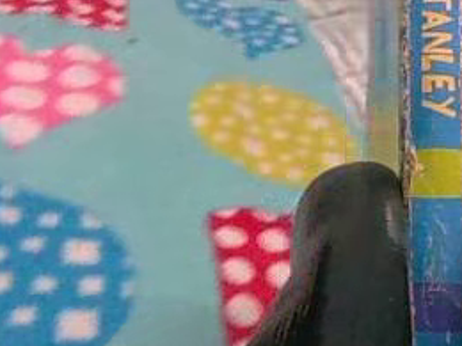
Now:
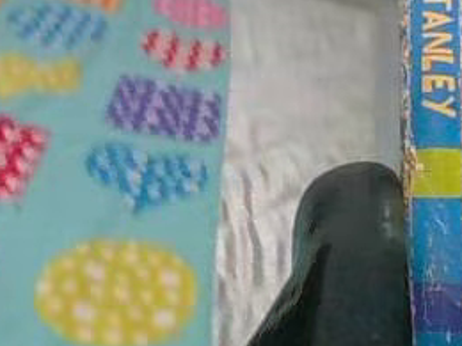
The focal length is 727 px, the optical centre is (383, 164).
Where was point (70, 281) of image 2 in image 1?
[226, 116]
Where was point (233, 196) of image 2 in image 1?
[331, 54]
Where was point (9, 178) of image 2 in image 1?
[105, 10]
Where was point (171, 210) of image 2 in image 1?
[283, 58]
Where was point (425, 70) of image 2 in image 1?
moved
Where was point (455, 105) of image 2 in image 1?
moved
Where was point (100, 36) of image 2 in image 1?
out of view
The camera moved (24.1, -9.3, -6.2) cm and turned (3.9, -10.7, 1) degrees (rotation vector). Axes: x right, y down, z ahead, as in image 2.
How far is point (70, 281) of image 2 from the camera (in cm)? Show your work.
Same point in image 1: (226, 116)
Lens distortion: small
With the camera's turn undone = (226, 116) rotated by (-3.9, 10.7, -1) degrees = (364, 168)
Shift in x = 364 - 70 = 294 px
Pixels from centre = 364 - 383 = -19 px
Depth = (focal length × move right - pixels from centre × move ahead) / shift = (727 × 24.1 - (-19) × (-6.2)) / 294 = (17520.7 - 117.8) / 294 = 17402.9 / 294 = 59.2 cm
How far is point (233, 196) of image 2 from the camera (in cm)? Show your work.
Same point in image 1: (331, 54)
Lens distortion: small
With the camera's turn undone = (331, 54) rotated by (-3.9, 10.7, -1) degrees = (466, 104)
Shift in x = 466 - 233 = 233 px
Pixels from centre = 466 - 383 = 83 px
Depth = (focal length × move right - pixels from centre × move ahead) / shift = (727 × 24.1 - 83 × (-6.2)) / 233 = (17520.7 - (-514.6)) / 233 = 18035.3 / 233 = 77.4 cm
